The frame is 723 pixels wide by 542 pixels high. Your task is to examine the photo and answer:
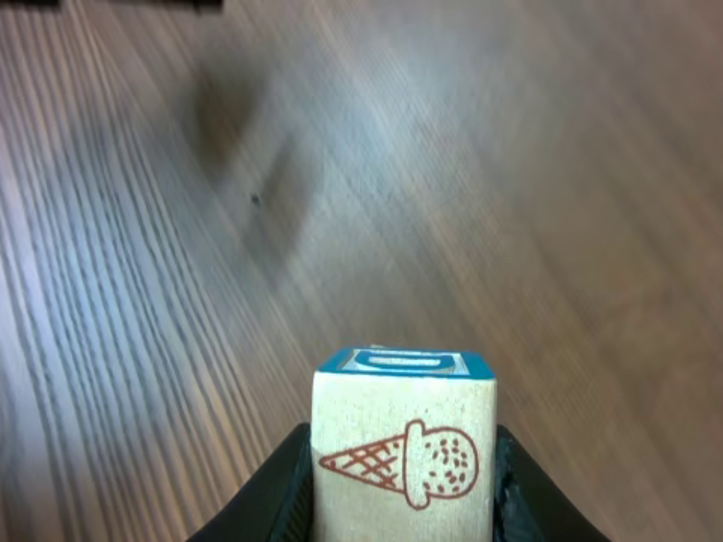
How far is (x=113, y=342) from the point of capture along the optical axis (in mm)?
274

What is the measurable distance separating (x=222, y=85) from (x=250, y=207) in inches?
3.12

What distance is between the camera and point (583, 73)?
0.875ft

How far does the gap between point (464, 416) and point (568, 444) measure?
0.189 m

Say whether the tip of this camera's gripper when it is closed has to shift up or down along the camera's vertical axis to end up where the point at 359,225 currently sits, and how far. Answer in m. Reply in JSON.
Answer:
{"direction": "up", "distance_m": 0.060}

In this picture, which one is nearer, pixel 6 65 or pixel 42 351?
pixel 42 351

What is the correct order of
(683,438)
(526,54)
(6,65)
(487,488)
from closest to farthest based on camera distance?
(487,488) < (683,438) < (526,54) < (6,65)

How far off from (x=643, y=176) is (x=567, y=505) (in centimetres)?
24.2

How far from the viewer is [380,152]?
0.274 m

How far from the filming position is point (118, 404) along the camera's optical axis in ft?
0.876

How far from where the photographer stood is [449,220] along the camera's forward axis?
0.858 feet

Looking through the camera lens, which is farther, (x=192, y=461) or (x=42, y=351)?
(x=42, y=351)

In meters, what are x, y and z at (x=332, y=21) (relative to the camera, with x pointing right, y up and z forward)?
(-0.017, 0.150, 0.294)

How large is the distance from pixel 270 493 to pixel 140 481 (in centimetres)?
22.8

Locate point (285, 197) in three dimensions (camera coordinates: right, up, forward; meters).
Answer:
(-0.041, 0.041, 0.276)

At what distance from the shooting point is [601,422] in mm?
232

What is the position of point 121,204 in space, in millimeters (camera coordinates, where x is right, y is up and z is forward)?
(-136, 38, 289)

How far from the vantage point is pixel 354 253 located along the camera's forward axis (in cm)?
26.5

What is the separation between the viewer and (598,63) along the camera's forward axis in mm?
267

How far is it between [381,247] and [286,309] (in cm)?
6.0

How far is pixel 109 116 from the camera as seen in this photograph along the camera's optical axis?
0.301m

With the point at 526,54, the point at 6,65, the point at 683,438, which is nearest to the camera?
the point at 683,438

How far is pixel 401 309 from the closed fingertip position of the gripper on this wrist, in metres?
0.163

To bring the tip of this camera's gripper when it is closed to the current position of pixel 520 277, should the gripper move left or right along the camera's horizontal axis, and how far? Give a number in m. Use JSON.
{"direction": "right", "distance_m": 0.076}

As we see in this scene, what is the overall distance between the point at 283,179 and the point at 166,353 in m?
0.113

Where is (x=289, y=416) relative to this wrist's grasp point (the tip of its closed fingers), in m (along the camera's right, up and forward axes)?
(-0.044, -0.040, 0.159)

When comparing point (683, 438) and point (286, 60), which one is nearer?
point (683, 438)
